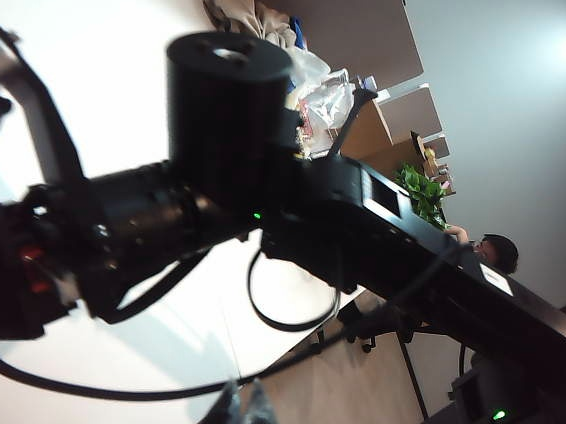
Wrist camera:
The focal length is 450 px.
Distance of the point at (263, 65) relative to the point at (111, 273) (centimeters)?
11.8 centimeters
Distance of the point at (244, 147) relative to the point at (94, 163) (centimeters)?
30.9 centimeters
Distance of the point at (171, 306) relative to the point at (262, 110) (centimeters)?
35.7 centimeters
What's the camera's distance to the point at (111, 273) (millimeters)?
195 millimeters
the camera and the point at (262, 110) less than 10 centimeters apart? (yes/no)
no
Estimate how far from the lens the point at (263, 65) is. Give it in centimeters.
21.9 centimeters
